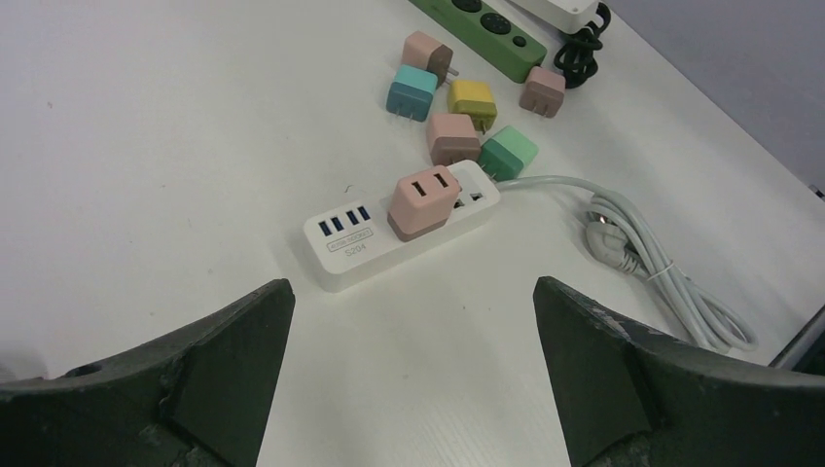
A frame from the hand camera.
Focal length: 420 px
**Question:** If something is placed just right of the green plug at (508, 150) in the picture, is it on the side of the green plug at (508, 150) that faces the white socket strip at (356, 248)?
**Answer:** no

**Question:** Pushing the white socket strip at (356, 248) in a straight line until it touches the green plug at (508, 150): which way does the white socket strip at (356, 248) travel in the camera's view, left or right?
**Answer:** right

